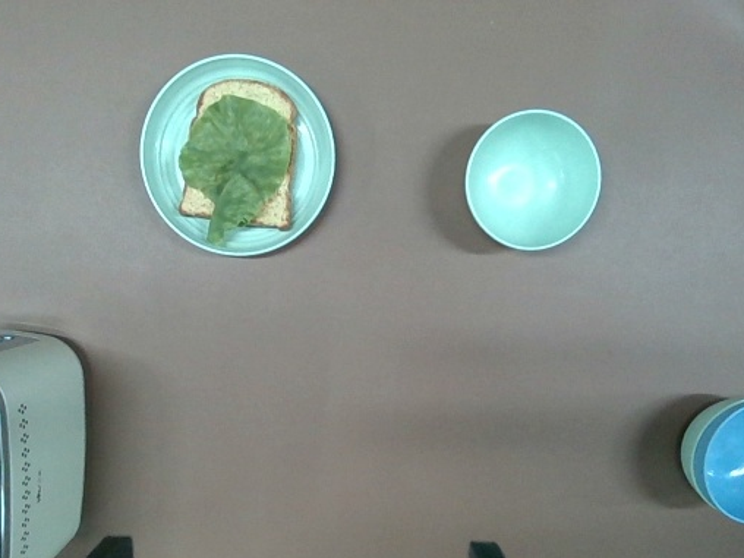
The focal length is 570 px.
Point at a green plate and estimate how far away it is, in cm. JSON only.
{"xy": [164, 135], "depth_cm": 59.0}
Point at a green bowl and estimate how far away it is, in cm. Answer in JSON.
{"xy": [532, 169], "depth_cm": 60.1}
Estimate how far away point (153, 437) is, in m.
0.649
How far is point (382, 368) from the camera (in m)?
0.640
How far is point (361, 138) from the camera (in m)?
0.603
